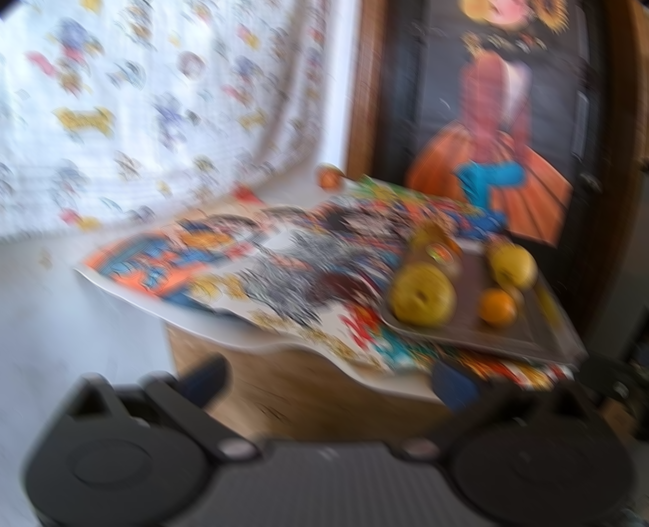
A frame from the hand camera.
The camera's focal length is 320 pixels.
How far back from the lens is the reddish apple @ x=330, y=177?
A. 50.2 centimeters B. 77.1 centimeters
B. 77.1 centimeters

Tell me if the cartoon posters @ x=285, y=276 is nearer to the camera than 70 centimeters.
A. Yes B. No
A. Yes

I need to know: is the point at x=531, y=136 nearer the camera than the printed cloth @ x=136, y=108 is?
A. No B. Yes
A. No

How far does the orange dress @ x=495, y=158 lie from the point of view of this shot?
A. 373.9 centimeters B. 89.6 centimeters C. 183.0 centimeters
B. 89.6 centimeters

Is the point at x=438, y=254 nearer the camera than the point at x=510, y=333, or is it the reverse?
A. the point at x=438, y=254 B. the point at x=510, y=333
B. the point at x=510, y=333

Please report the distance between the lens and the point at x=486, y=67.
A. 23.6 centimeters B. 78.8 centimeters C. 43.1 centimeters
B. 78.8 centimeters

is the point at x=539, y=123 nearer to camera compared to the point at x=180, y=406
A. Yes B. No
B. No

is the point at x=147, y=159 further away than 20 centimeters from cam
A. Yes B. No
A. Yes

